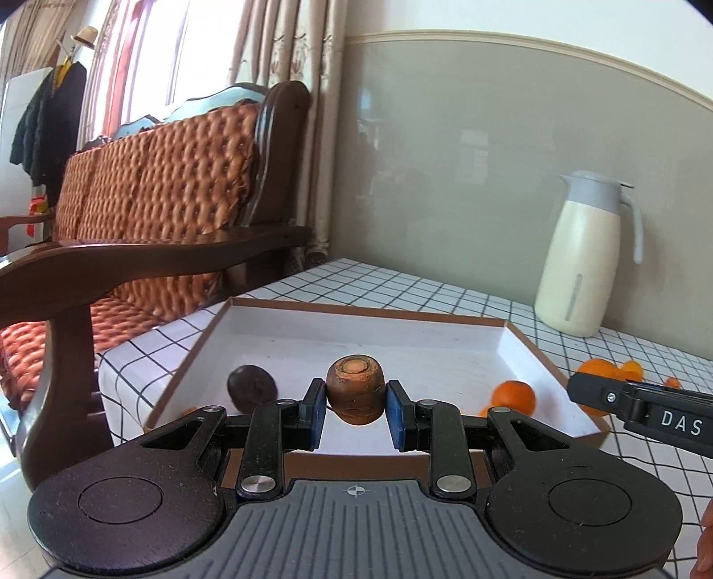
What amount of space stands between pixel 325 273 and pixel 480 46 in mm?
598

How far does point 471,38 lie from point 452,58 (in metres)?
0.07

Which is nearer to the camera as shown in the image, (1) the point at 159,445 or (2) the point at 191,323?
(1) the point at 159,445

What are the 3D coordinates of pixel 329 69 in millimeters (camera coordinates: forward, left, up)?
(614, 62, 542)

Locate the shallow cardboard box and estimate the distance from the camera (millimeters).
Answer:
(370, 312), 368 millimeters

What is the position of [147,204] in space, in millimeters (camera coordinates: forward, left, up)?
(754, 574, 285)

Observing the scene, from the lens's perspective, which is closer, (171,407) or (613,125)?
(171,407)

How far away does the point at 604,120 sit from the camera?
439 millimetres

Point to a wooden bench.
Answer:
(147, 232)

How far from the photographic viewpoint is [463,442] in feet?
0.25

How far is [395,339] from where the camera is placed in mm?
378

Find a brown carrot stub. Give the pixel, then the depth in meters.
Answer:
[355,388], 0.134 meters

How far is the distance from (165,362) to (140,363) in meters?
0.03

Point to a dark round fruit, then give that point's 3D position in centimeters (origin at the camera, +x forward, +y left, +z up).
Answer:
(252, 386), at (24.0, 7.9, -6.0)

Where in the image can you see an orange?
[514,397]

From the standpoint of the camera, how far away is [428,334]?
1.242ft

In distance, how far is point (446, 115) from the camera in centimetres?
59.2

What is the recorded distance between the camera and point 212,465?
0.237 feet

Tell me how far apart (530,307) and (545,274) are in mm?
95

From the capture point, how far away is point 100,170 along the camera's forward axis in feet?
3.09

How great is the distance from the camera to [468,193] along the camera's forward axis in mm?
623

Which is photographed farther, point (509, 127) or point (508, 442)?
point (509, 127)
